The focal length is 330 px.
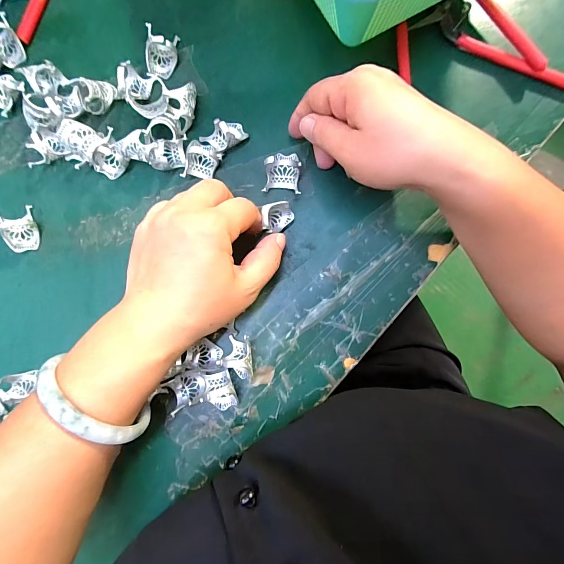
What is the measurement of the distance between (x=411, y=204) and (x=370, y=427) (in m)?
0.171

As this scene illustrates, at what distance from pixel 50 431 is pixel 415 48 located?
1.194 feet

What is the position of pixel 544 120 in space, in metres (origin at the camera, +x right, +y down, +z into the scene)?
(0.209, -0.128, 0.262)

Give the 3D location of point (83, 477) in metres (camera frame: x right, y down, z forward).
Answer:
(-0.105, 0.104, 0.174)

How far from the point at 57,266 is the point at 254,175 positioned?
0.583 feet

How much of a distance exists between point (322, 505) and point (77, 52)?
1.242 feet

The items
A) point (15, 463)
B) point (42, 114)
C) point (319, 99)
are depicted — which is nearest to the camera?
point (15, 463)

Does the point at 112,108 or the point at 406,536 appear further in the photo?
the point at 112,108

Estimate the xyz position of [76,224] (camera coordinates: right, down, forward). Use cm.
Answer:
(-16.9, -4.7, 27.2)

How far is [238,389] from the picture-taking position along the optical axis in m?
0.258

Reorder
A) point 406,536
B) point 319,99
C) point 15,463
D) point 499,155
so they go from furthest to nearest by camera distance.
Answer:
1. point 319,99
2. point 499,155
3. point 15,463
4. point 406,536

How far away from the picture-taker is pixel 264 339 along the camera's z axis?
260mm

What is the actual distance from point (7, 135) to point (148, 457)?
0.957ft

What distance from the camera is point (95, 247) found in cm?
27.1

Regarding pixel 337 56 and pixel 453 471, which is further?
pixel 337 56

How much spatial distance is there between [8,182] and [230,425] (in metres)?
0.274

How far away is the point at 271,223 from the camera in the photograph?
0.260m

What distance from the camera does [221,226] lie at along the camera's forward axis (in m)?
0.193

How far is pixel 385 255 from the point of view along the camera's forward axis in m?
0.261

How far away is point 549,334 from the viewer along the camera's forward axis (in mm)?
236

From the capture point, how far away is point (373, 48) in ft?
0.862

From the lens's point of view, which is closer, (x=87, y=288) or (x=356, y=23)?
(x=356, y=23)

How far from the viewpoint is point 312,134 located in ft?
0.753
